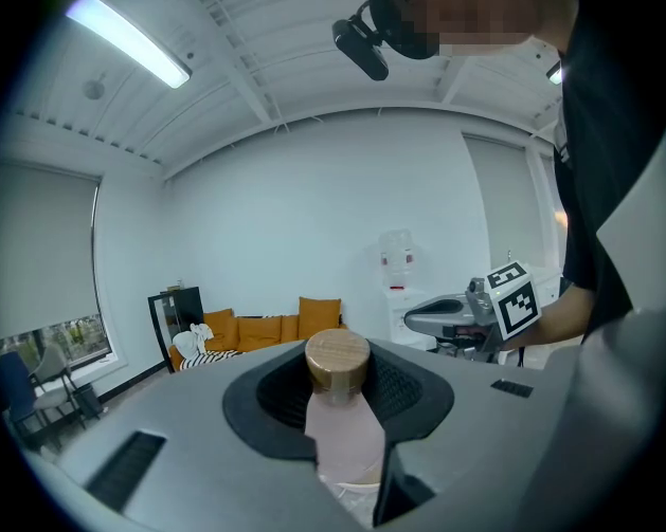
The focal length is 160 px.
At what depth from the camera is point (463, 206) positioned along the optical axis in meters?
1.40

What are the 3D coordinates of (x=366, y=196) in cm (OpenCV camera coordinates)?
(34.7, -71.6, 152.5)

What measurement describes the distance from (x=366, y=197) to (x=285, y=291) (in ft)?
4.33

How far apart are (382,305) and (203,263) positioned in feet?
7.58

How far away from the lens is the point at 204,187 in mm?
1740

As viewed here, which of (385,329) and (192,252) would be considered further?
(192,252)

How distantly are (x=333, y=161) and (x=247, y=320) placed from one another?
6.584 ft

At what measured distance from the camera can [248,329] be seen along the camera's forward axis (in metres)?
1.54

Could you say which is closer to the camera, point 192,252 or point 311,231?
point 311,231

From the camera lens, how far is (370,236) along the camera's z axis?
1.55 m

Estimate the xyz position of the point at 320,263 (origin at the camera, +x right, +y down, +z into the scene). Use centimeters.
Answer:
(-13.1, -2.2, 162.5)

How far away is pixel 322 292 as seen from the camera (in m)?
1.64

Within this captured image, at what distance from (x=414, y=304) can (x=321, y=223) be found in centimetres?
115.9

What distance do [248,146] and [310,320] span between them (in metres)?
2.28

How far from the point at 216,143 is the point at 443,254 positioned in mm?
3044

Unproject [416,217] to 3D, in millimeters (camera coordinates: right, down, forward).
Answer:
(858, -499, 1480)

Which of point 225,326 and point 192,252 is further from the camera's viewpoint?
point 192,252

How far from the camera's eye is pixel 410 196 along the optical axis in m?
1.47

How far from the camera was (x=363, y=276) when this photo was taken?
158.5 cm

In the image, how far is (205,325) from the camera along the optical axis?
5.244 ft

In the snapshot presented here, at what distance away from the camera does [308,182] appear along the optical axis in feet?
5.19
